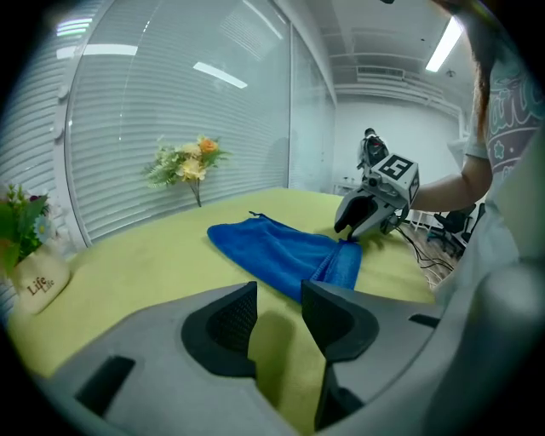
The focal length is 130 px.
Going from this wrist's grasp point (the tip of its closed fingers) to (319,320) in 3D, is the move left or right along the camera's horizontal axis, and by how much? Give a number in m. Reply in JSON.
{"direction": "right", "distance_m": 0.021}

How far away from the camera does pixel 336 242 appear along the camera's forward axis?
0.729 feet

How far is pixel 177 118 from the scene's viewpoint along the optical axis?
0.278 m

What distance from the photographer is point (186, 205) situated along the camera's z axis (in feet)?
1.268

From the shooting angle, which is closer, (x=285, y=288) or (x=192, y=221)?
(x=285, y=288)

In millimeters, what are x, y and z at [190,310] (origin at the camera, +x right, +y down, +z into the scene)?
(-43, 47, 49)

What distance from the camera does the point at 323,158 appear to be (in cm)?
179.1

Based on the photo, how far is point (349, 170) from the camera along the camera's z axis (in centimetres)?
242.7

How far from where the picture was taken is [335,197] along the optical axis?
60.7 cm

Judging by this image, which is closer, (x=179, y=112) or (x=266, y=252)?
(x=266, y=252)

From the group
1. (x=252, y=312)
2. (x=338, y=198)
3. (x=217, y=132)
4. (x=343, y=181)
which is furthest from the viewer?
(x=343, y=181)

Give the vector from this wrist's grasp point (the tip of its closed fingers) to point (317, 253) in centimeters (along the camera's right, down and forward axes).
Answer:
(5.6, 0.3, 8.5)

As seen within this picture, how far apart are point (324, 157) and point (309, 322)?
2194mm

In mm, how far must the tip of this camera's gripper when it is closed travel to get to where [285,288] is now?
33

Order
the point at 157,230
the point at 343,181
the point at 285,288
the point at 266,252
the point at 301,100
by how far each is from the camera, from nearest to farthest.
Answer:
the point at 285,288 → the point at 266,252 → the point at 157,230 → the point at 301,100 → the point at 343,181

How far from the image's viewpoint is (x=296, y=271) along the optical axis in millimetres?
156

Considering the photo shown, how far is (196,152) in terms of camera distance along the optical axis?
0.310 metres

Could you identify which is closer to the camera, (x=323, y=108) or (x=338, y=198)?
(x=338, y=198)

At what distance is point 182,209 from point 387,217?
54.5 cm

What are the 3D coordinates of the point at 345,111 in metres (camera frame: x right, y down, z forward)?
(1.470, -2.292, 2.097)

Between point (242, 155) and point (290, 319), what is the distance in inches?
24.05

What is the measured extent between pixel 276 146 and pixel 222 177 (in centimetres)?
43.5

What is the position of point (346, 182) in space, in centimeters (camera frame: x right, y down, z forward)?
(121.0, -61.2, 204.9)

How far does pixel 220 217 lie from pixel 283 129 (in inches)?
29.52

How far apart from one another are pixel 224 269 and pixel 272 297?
3.06 inches

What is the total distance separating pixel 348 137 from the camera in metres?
2.244

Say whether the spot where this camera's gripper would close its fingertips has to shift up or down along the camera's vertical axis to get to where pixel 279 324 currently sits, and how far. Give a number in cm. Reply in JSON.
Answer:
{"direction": "down", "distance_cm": 4.6}
